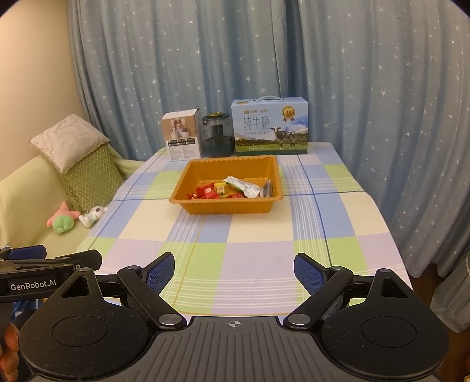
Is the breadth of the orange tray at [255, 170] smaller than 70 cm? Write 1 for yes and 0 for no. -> 1
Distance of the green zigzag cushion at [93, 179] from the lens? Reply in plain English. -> The depth is 119.3 cm.
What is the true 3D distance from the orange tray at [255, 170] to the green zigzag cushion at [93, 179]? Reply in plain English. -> Close to 109.8 cm.
